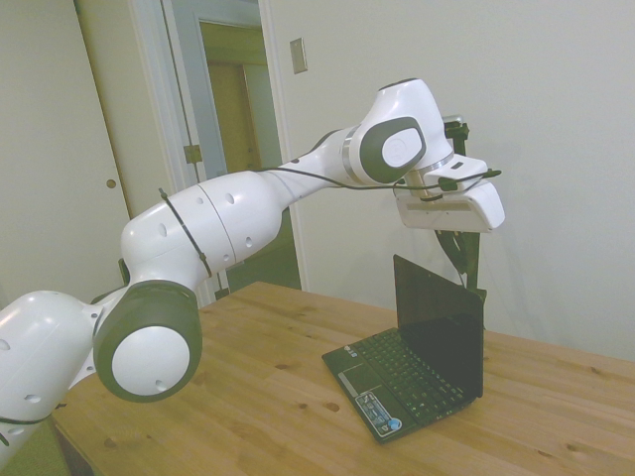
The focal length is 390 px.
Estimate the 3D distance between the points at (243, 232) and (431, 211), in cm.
35.0
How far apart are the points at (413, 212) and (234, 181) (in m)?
0.361
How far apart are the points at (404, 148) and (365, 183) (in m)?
0.074
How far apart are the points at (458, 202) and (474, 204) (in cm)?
3.3
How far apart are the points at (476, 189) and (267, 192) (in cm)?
30.4
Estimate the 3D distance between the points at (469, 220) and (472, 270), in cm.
11.7
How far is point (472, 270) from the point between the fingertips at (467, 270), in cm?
1.9
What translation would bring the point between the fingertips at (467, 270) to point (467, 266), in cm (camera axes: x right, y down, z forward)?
-0.9, -0.9, -2.2
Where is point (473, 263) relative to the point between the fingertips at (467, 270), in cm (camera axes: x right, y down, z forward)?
0.2, -1.4, -2.2
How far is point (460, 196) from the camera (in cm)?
57.3
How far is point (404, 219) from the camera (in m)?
0.726
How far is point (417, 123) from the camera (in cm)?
54.5
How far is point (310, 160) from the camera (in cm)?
61.7
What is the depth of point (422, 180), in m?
0.598
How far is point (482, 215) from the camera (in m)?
0.569
